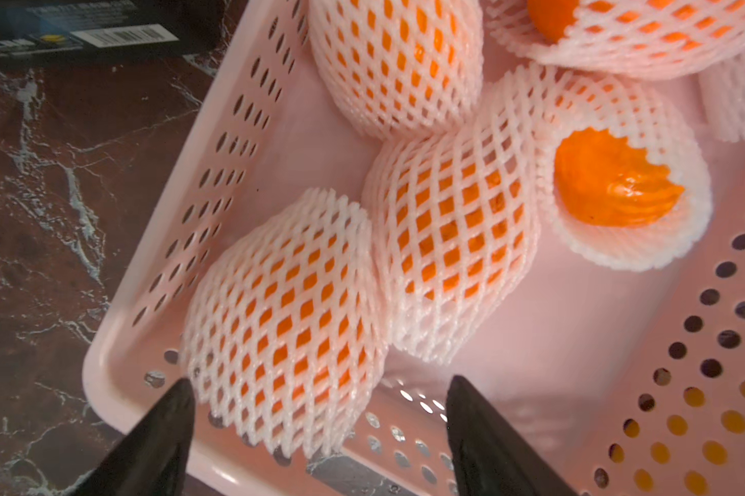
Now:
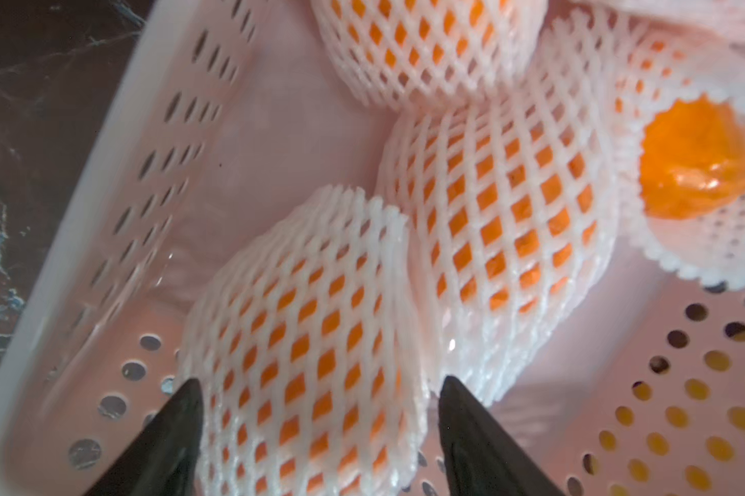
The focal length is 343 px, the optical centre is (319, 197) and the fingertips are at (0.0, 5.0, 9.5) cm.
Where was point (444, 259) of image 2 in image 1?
[411, 245]
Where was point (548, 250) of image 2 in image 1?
[488, 247]
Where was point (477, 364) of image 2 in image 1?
[430, 328]
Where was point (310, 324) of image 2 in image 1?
[295, 282]
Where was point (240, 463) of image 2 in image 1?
[244, 382]
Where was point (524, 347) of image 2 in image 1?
[468, 319]
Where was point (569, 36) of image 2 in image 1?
[511, 85]
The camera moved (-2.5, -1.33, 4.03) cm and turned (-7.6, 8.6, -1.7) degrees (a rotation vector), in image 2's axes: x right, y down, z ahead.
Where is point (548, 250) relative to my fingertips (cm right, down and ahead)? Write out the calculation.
In image 1: (488, 247)
Lens distortion: small
With the camera's turn undone = (488, 247) rotated by (7.6, -8.6, 1.7) degrees = (426, 203)
Shift in x = 426 − 548 = -122 px
Pixels from centre = 426 − 319 = 107 px
Depth = (focal length × move right − pixels from centre × move ahead) / shift = (343 × (-2.5) − 107 × 4.03) / (-122) = (-857.5 − 431.21) / (-122) = -1288.71 / (-122) = 10.6 cm
Right of the camera = (x − centre x) × depth / focal length = (548 − 319) × 10.6 / 343 = 7.1 cm
Down from the camera = (y − centre y) × depth / focal length = (250 − 197) × 10.6 / 343 = 1.6 cm
From the fingertips = (right, down, depth) − fingertips = (7.1, 1.6, 10.6) − (0.0, 5.0, 9.5) = (7.1, -3.4, 1.1) cm
Would closing now pinch that exact spot? no
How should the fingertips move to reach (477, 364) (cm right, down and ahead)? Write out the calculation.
In image 1: (430, 328)
Lens distortion: small
With the camera's turn undone = (430, 328) rotated by (7.6, -8.6, 1.7) degrees = (369, 277)
Shift in x = 369 − 477 = -108 px
Pixels from centre = 369 − 319 = 50 px
Depth = (focal length × move right − pixels from centre × move ahead) / shift = (343 × (-2.5) − 50 × 4.03) / (-108) = (-857.5 − 201.5) / (-108) = -1059 / (-108) = 9.8 cm
Right of the camera ≈ 4.5 cm
Down from the camera ≈ 4.5 cm
From the fingertips = (right, down, depth) − fingertips = (4.5, 4.5, 9.8) − (0.0, 5.0, 9.5) = (4.5, -0.5, 0.3) cm
Would closing now pinch that exact spot? maybe
